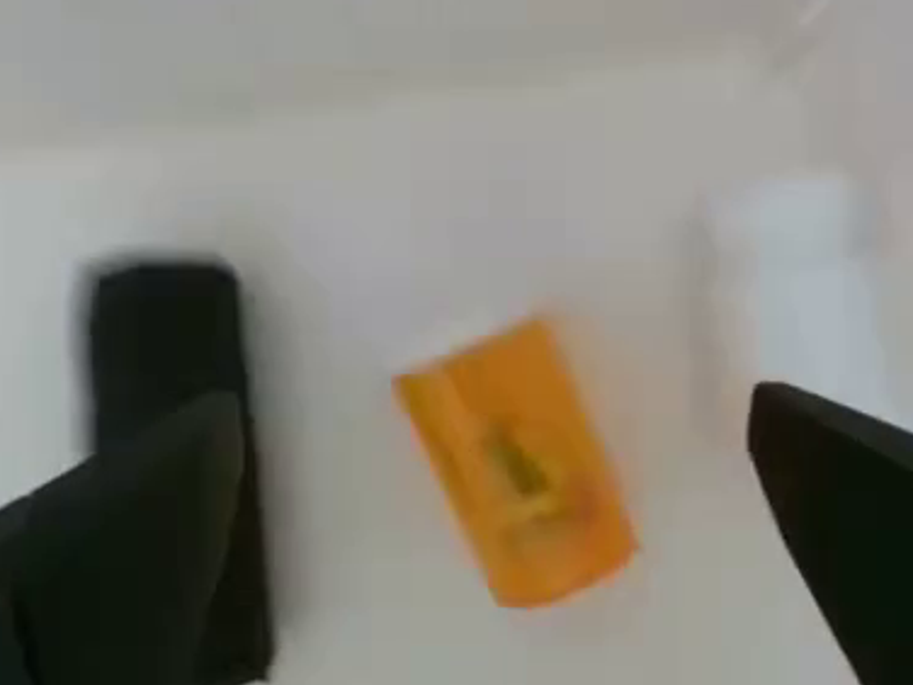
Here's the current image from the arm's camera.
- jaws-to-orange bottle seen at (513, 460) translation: 0.014 metres to the right, 0.056 metres down, 0.074 metres forward.
